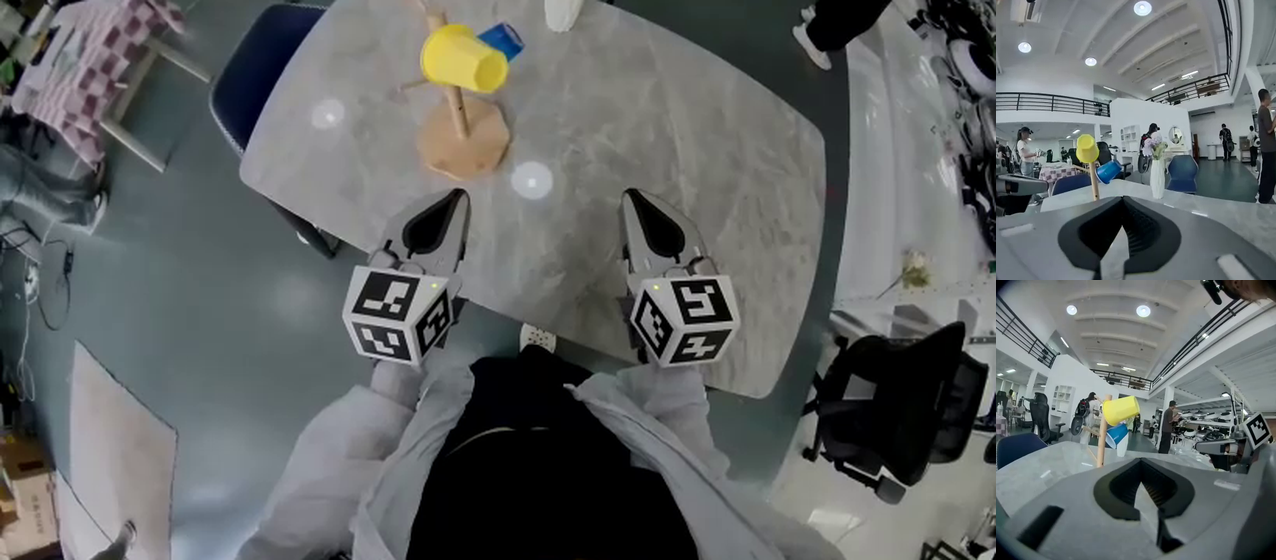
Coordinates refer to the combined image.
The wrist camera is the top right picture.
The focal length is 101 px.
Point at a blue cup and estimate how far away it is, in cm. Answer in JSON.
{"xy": [1109, 171], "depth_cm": 33.6}
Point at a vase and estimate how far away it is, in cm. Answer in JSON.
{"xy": [1158, 177], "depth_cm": 49.0}
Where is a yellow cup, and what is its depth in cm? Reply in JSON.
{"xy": [1087, 149], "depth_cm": 26.0}
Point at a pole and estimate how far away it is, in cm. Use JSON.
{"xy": [1094, 184], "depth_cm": 34.8}
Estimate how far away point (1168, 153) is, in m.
3.127
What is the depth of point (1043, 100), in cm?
354.8
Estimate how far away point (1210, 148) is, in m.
4.022
